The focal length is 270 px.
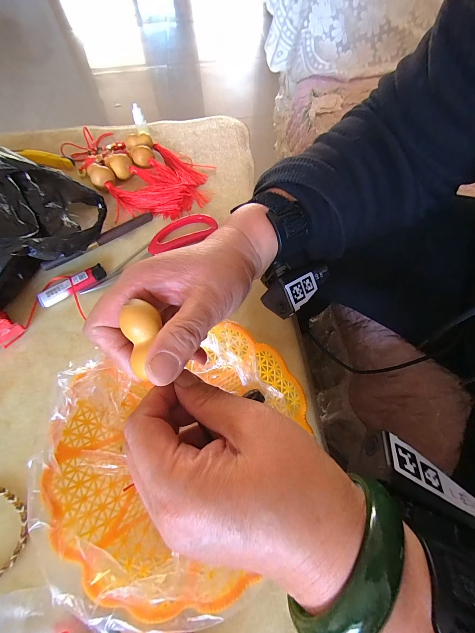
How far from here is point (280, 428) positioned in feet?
0.433

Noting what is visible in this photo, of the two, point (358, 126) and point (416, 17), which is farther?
point (416, 17)

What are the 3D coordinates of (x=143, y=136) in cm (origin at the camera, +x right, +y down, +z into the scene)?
(-15.3, -29.3, 44.5)

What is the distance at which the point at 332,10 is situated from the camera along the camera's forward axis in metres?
0.654

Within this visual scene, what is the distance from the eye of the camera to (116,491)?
9.18 inches

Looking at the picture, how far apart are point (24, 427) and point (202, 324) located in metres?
0.247

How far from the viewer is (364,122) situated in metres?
0.250

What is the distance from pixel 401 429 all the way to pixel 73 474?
1.392 feet

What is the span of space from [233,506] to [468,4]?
0.324 m

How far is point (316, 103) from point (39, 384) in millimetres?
820

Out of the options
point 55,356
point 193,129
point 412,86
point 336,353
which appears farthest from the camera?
point 336,353

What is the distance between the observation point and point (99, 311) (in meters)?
0.164

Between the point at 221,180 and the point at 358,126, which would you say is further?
the point at 221,180

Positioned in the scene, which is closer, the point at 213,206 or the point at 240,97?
the point at 213,206

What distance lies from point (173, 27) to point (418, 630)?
291.3cm

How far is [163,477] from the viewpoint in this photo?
0.384 feet

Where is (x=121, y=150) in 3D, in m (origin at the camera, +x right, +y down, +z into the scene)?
(-0.192, -0.277, 0.454)

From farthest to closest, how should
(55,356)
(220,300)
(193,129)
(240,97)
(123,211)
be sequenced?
(240,97) > (193,129) > (123,211) > (55,356) > (220,300)

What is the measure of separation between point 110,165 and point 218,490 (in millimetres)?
461

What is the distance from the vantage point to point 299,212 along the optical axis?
0.219m

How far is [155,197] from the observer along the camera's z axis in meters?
0.400

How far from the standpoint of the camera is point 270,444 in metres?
0.125

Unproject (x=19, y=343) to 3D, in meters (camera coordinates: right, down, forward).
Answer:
(-0.249, 0.031, 0.311)
